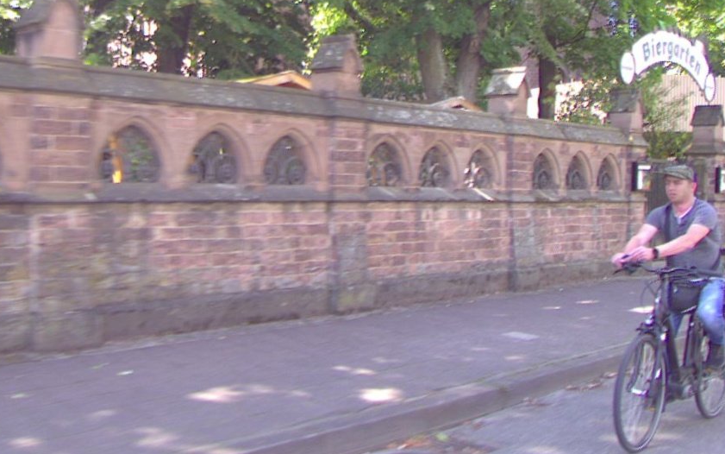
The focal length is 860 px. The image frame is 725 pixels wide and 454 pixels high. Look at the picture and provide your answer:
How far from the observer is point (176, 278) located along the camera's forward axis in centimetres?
752

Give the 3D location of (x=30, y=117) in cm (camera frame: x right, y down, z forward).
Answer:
(-260, -82, 639)

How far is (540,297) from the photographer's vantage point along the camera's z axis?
11180mm

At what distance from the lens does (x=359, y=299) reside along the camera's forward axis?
9.23 m

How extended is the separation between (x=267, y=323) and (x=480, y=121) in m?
4.51

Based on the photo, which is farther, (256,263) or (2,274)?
(256,263)

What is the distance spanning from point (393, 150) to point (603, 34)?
12.5m

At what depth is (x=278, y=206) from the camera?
849 centimetres

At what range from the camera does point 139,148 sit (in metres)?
7.36

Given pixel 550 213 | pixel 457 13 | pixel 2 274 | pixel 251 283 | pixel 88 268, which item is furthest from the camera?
pixel 457 13

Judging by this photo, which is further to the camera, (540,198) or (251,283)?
(540,198)

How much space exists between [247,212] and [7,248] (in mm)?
2552

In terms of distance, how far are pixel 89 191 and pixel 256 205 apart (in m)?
1.95

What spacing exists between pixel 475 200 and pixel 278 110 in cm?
354

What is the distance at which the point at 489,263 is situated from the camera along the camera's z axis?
11441 mm

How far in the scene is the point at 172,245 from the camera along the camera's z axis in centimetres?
747

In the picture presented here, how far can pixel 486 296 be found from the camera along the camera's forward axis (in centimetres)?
1089

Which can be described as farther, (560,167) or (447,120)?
(560,167)

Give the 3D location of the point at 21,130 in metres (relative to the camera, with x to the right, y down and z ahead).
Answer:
(-2.66, -0.72, 6.34)

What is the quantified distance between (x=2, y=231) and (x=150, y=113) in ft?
5.68

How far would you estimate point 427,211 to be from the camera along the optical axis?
10395mm

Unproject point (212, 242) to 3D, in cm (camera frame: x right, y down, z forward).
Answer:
(-139, 14, 783)

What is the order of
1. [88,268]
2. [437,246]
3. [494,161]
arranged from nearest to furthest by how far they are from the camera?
[88,268]
[437,246]
[494,161]
